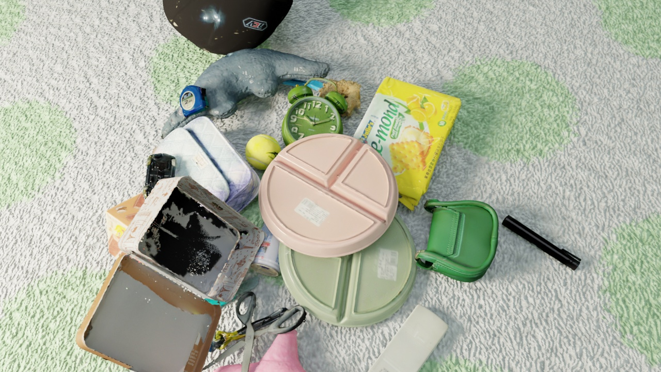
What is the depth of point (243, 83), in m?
0.889
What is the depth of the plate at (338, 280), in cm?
75.9
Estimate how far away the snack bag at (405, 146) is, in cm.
86.3
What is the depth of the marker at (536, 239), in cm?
77.6
